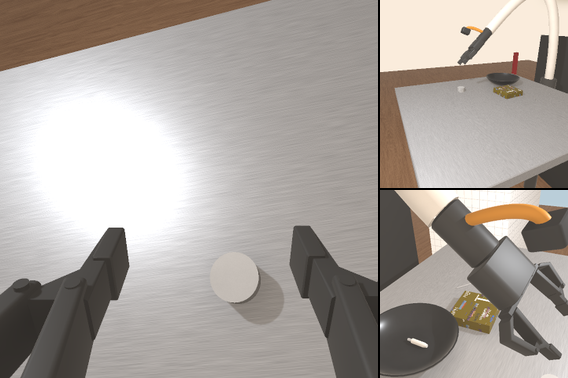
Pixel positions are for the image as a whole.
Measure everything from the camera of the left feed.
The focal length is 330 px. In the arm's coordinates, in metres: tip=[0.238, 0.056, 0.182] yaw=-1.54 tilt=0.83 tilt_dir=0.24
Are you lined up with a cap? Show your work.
Cap: at (235, 278)
Going straight down, the gripper lands at: (244, 280)
Gap right in the image ≈ -0.007 m
Gap up in the image ≈ 0.001 m
Image right, in the arm's axes = (cos(yaw), sin(yaw)) = (cos(-1.54), sin(-1.54)) = (0.031, -1.000)
Image up, in the arm's axes = (-sin(yaw), cos(yaw)) = (1.000, 0.031)
Move = gap right × image right + gap up × image up = -0.007 × (0.031, -1.000) + 0.001 × (1.000, 0.031) = (0.001, 0.007) m
Goal = tip + move = (0.238, 0.056) + (0.001, 0.007) = (0.239, 0.063) m
Length of the move = √(0.001² + 0.007²) = 0.007 m
Lined up (within 0.02 m)? 0.007 < 0.02, so yes
